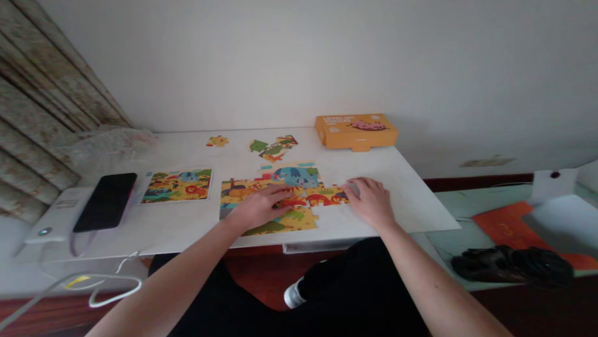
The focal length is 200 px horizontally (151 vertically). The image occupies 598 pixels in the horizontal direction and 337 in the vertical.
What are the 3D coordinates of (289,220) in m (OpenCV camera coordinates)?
(-0.024, 0.149, 0.477)

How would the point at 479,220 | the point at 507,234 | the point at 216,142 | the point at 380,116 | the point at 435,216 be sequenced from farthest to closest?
the point at 479,220, the point at 507,234, the point at 380,116, the point at 216,142, the point at 435,216

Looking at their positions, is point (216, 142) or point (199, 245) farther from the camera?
point (216, 142)

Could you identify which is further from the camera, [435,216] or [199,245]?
[435,216]

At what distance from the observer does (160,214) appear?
0.453m

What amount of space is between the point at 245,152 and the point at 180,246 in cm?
33.4

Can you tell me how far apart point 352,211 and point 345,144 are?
0.257 m

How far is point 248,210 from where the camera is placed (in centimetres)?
41.2

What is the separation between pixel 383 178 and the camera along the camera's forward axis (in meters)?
0.575

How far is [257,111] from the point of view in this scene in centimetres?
69.0

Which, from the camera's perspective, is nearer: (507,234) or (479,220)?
(507,234)

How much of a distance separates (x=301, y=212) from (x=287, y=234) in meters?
0.068

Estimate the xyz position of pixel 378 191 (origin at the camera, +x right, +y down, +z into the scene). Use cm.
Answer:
(17.7, 6.6, 49.7)

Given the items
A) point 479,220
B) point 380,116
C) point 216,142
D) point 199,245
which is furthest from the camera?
point 479,220

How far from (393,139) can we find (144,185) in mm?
734

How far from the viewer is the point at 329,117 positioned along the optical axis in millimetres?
664

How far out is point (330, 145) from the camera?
0.619 m

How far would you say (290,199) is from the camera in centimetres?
49.3

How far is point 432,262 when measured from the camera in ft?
1.292

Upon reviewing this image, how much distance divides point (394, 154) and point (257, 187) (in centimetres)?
43.3

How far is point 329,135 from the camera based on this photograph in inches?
24.01

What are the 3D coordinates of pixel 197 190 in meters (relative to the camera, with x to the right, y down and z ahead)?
(-0.255, 0.073, 0.500)

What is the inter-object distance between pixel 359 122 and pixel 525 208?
579 mm
